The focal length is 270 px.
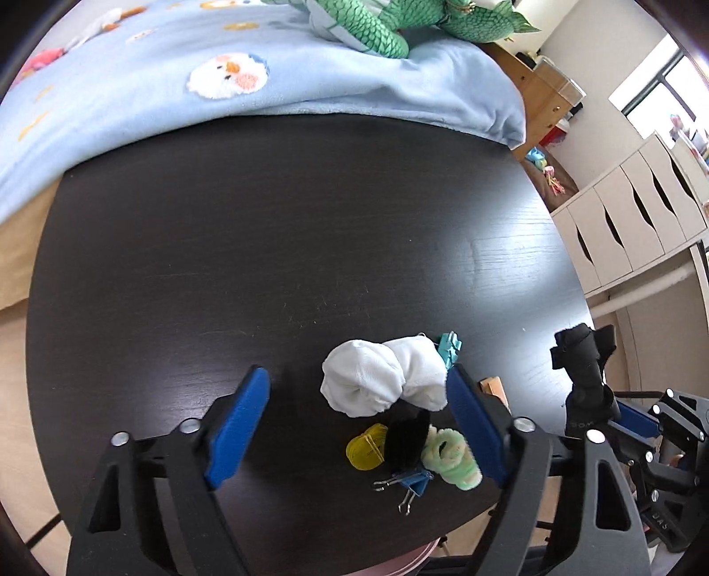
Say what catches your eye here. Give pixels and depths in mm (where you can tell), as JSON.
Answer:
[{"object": "yellow roll", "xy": [366, 445], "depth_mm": 134}, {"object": "green scrunchie", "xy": [452, 457], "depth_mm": 130}, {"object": "black table", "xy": [288, 248], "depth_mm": 174}, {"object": "white crumpled wad", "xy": [381, 381], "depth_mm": 127}, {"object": "black ring", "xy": [406, 437]}]

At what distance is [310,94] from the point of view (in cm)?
20.6

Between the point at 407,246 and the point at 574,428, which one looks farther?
the point at 407,246

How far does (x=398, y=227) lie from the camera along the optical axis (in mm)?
204

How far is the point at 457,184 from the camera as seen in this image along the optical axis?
0.245m

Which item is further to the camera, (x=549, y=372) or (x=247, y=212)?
(x=549, y=372)

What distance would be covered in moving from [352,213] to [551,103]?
36.0 cm

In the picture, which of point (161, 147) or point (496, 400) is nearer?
point (496, 400)

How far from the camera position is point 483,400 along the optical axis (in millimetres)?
83

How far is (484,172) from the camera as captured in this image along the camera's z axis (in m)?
0.270

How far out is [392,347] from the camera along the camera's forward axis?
0.140 metres

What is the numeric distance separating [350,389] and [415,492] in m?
0.073

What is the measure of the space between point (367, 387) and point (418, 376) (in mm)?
29

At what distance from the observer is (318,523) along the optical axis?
0.122 metres

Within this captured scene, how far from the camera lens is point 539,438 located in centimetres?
6.1

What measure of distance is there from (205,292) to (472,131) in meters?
0.363

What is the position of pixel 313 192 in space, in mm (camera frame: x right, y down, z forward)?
(-33, -82, 194)

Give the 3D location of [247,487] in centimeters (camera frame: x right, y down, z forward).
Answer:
(-6.3, 10.7, 12.0)
